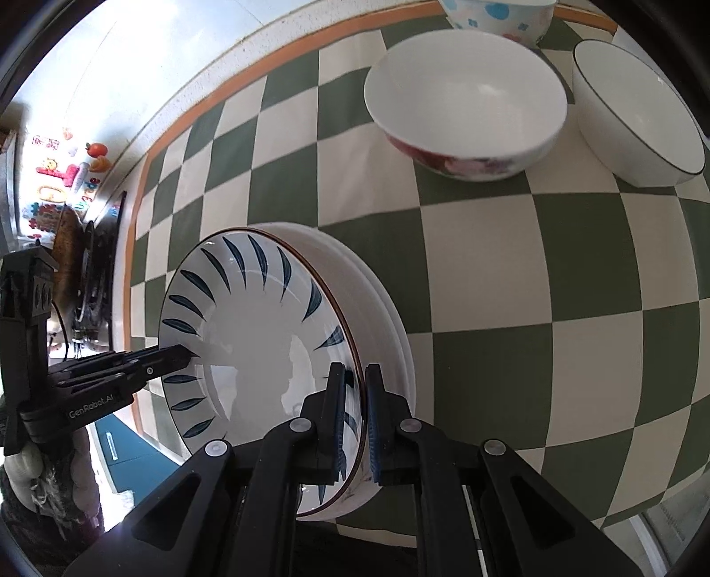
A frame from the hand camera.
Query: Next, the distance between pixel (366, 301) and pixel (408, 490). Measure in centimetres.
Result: Estimated: 13.5 centimetres.
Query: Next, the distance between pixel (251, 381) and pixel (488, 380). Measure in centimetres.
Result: Estimated: 15.3 centimetres.
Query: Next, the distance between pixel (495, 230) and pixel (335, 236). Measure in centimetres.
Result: Estimated: 10.4 centimetres.
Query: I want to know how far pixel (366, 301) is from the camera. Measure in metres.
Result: It's about 0.123 metres away.
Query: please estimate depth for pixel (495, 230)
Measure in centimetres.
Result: Close to 14.3 centimetres.
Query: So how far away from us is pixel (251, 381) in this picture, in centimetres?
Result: That's 17.5 centimetres.
